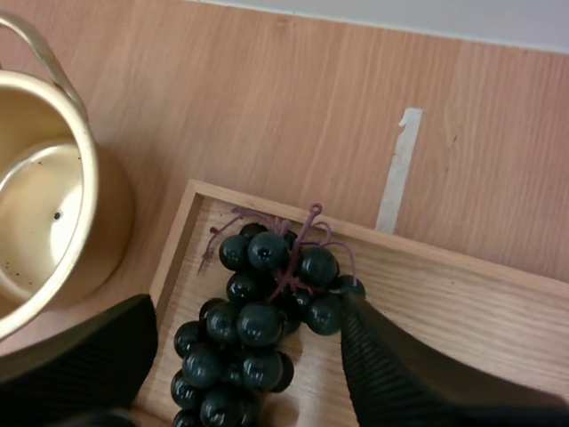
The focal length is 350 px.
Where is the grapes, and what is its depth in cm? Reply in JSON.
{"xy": [263, 312], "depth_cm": 16.3}
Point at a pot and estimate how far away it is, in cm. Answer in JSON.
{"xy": [44, 230], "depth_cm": 26.6}
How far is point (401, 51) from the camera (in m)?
0.244
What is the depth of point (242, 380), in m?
0.169
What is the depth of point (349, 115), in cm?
24.2
